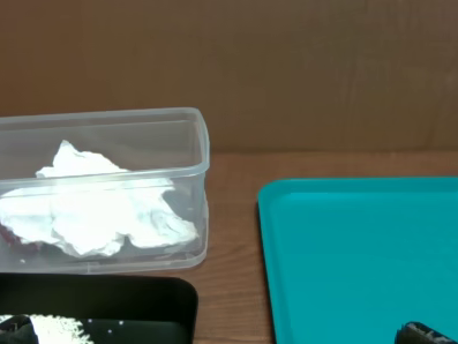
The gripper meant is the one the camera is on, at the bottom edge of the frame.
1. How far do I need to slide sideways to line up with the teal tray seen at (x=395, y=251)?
Right: 7.2 inches
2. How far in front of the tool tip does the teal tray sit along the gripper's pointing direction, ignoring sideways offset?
10.1 inches
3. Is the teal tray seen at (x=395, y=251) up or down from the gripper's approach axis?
Down
